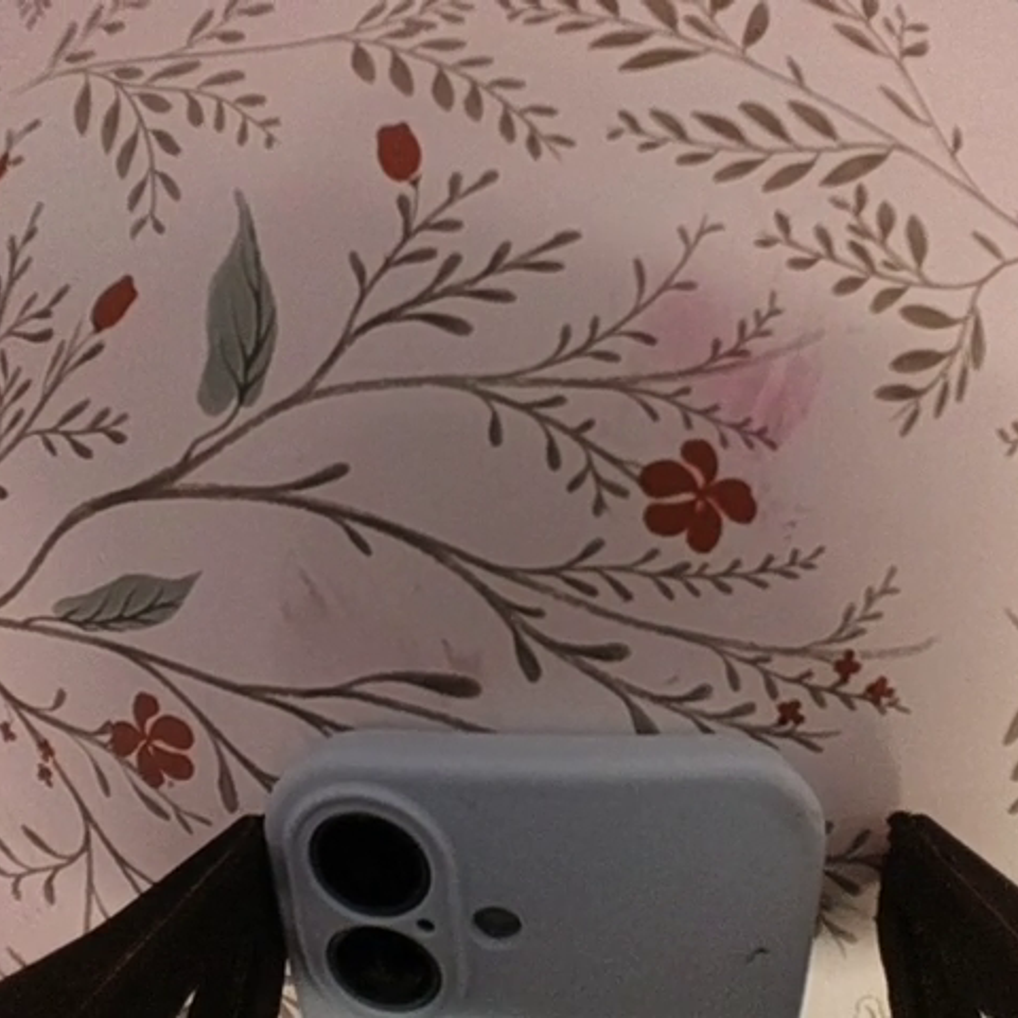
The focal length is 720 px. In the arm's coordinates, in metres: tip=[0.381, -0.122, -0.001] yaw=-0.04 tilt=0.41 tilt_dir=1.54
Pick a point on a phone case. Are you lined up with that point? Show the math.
Phone case: at (546, 870)
Spot straight below the gripper: (583, 865)
Offset right in the image ≈ -0.004 m
Offset up in the image ≈ 0.005 m
Image right, in the arm's axes = (cos(yaw), sin(yaw)) = (cos(-0.04), sin(-0.04)) = (0.999, -0.040)
Image up, in the arm's axes = (-sin(yaw), cos(yaw)) = (0.040, 0.999)
Move = offset right × image right + offset up × image up = -0.004 × (0.999, -0.040) + 0.005 × (0.040, 0.999) = (-0.004, 0.005) m
New position = tip + move = (0.381, -0.122) + (-0.004, 0.005) = (0.377, -0.117) m
Length of the move = √((-0.004)² + 0.005²) = 0.006 m
Lined up (within 0.02 m)? 0.006 < 0.02, so yes
